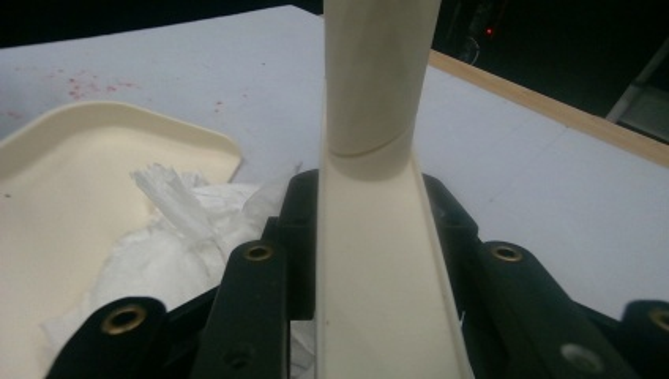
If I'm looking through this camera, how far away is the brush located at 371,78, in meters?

0.077 meters, roughly.

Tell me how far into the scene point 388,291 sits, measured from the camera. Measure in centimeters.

It's 7.1 centimeters away.

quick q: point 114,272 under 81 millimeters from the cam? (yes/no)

No

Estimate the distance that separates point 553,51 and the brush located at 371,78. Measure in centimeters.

About 167.8 centimeters apart.

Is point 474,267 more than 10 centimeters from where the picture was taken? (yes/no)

No

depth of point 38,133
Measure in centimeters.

About 21.1 centimeters from the camera.

